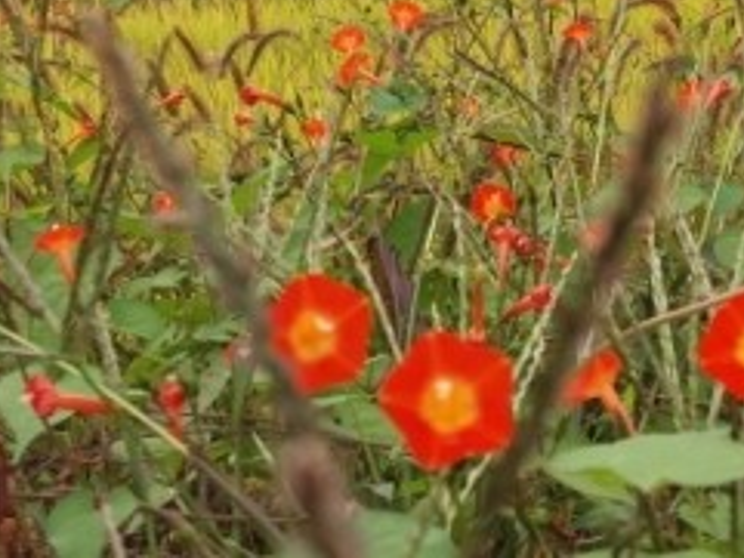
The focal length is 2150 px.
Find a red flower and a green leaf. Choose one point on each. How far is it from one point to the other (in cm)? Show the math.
Red flower: pixel (449, 399), depth ≈ 46.3 cm
Green leaf: pixel (656, 463), depth ≈ 46.3 cm
Gap in the image plane ≈ 4.7 cm
Depth gap = 46.3 − 46.3 = 0.0 cm
Total distance = √(gap in the image plane² + depth gap²) = √(4.7² + 0.0²) = 4.7 cm
